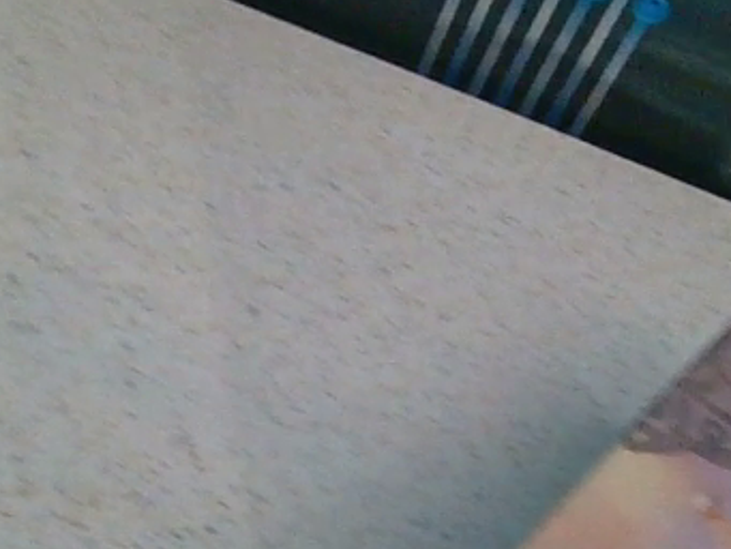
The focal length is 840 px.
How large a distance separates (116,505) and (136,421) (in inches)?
1.47

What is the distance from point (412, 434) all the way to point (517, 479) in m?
0.050

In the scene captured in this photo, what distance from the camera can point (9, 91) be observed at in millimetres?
429

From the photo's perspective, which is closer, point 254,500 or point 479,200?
point 254,500

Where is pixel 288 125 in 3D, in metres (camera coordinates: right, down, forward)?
(-0.045, -0.084, 0.483)

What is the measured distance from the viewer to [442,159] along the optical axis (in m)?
0.507

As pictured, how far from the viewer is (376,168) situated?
1.575 feet

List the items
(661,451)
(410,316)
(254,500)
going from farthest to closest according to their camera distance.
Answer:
1. (410,316)
2. (254,500)
3. (661,451)

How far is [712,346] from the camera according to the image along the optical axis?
1.059ft

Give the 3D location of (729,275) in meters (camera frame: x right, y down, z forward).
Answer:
(0.219, 0.002, 0.518)

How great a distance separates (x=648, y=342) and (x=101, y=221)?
0.287 meters

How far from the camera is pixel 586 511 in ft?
0.821

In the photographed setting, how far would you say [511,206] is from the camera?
0.496 metres

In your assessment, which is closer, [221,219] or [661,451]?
[661,451]

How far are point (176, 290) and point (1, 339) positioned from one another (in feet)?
0.261

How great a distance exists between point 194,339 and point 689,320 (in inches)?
11.04

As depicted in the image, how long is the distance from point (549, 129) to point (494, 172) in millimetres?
77

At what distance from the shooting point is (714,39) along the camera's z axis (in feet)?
1.759

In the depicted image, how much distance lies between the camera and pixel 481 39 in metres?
0.561

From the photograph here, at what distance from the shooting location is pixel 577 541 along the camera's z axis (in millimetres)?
241

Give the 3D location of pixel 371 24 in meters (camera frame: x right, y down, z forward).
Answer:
(0.003, -0.164, 0.568)

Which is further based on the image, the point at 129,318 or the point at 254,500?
the point at 129,318

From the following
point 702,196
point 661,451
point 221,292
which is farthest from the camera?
point 702,196
